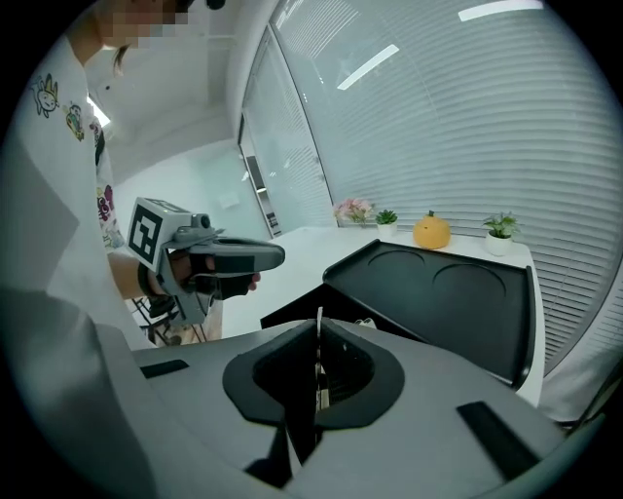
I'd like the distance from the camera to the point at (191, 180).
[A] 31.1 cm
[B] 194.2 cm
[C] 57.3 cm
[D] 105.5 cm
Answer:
[B]
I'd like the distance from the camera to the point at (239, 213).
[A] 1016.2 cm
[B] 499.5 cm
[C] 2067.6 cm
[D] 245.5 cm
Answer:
[D]
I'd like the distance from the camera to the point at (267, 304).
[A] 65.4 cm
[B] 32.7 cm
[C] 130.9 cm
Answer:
[B]
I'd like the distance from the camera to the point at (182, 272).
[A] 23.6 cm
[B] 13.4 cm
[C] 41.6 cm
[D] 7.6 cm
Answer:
[B]
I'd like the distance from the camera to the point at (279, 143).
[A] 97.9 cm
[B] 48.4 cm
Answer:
[A]
